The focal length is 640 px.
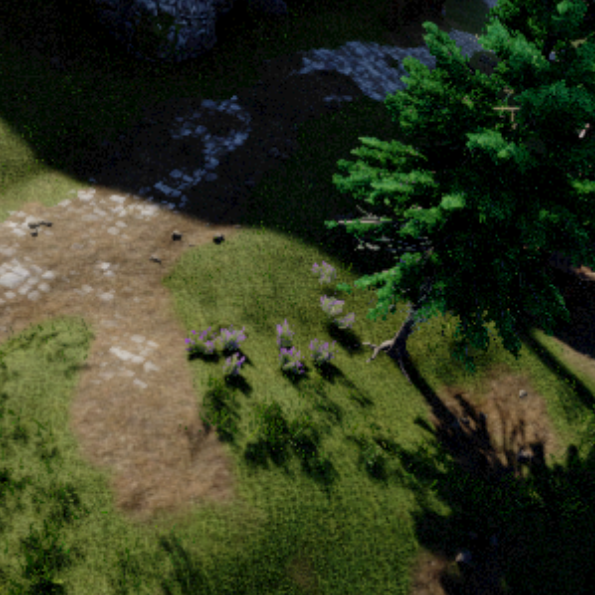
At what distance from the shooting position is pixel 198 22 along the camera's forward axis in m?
21.6

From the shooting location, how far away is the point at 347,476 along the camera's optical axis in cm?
1240

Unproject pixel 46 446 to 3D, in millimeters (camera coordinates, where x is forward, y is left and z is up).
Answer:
(12024, 4422, -2693)

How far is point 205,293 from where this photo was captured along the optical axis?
16274 mm

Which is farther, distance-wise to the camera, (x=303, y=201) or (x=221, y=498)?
(x=303, y=201)

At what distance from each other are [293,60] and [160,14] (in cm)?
447

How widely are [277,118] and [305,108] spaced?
3.39 ft

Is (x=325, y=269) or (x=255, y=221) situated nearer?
(x=325, y=269)

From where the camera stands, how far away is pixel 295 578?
11.2 meters

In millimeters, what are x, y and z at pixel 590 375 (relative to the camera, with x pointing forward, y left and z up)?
(15426, -7481, -1973)

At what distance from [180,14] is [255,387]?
1358 centimetres

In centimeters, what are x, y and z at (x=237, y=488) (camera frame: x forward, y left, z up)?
(1185, 102, -351)

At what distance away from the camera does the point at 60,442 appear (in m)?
12.1

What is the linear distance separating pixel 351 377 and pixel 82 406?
5.75 m

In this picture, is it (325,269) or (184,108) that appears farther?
(184,108)

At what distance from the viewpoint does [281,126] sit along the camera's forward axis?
2001 centimetres

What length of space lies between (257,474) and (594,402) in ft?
27.4

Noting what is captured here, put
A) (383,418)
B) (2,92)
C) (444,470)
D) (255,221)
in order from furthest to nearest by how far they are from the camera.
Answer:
1. (2,92)
2. (255,221)
3. (383,418)
4. (444,470)

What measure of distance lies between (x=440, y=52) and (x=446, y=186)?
2055 mm

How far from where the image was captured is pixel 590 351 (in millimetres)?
16668

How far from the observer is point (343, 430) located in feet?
43.3

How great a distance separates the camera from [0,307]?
1522 centimetres

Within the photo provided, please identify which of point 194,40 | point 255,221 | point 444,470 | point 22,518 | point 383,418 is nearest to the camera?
point 22,518
